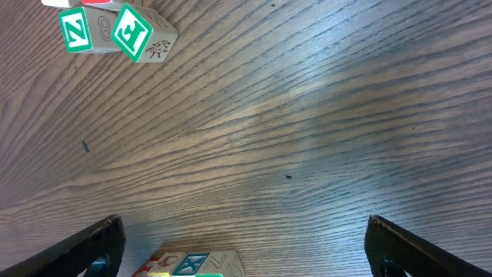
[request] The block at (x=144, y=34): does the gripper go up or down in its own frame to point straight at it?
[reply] up
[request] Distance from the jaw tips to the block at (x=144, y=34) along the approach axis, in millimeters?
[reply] 111 millimeters
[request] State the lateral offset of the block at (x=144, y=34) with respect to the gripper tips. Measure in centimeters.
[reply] 6.9 centimeters to the left
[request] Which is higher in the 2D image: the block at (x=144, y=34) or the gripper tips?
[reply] the block at (x=144, y=34)
